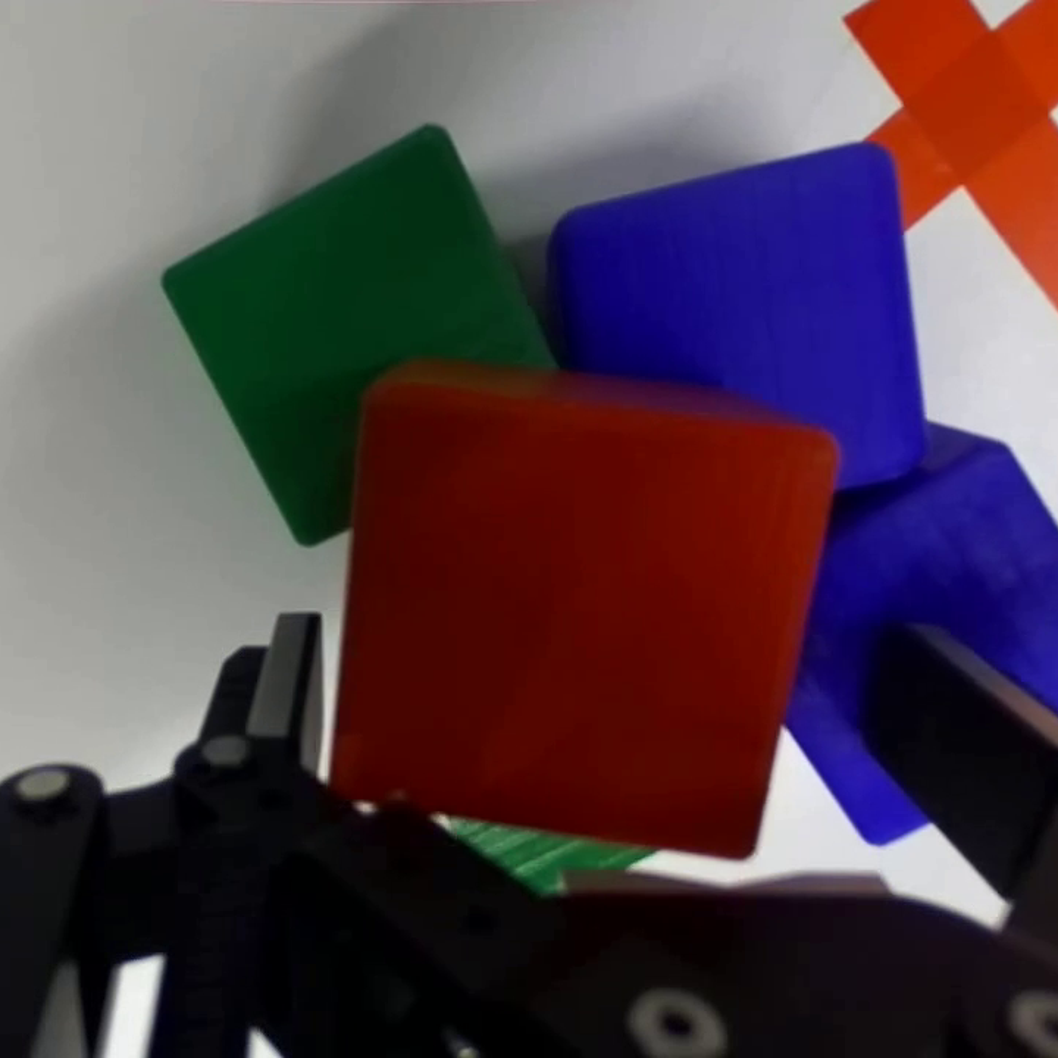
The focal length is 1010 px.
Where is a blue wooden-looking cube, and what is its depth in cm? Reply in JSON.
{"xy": [726, 274], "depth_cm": 14.6}
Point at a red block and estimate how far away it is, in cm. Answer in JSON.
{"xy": [589, 519], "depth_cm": 10.7}
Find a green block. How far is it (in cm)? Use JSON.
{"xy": [360, 284], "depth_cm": 15.2}
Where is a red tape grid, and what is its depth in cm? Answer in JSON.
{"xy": [980, 78], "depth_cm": 18.1}
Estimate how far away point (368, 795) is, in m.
0.118
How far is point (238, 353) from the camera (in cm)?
15.7
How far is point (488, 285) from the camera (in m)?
0.150
